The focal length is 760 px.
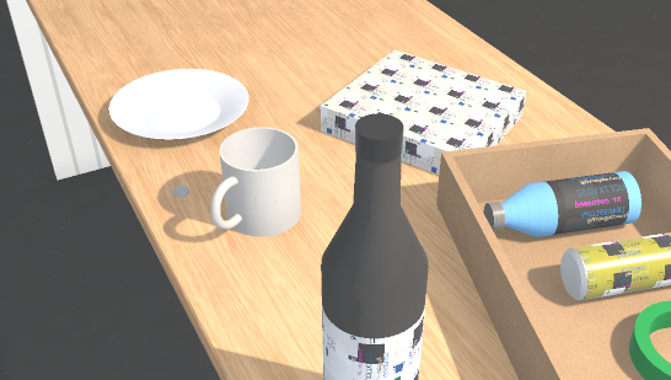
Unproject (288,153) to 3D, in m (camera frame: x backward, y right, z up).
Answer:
(-0.860, -0.052, 0.041)

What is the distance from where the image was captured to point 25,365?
1.500 m

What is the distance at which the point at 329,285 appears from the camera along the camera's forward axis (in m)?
0.525

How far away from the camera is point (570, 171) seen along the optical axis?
0.884 meters

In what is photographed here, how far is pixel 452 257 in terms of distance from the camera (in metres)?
0.816

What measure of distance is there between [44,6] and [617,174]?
0.966 meters

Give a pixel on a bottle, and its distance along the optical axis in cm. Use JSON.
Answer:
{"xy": [372, 306], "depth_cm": 51.4}

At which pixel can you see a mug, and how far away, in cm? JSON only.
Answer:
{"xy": [258, 191], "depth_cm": 80.8}

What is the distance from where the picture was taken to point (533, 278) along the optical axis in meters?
0.785

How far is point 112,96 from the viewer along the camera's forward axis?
1080 mm

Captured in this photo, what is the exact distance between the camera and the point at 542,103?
106.6cm

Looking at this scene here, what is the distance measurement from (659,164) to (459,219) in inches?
9.92

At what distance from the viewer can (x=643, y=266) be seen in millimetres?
734

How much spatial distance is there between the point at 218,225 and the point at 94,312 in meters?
0.899

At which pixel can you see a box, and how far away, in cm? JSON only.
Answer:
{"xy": [427, 107], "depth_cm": 98.1}

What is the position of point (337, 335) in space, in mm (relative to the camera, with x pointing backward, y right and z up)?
(-547, 2, -103)
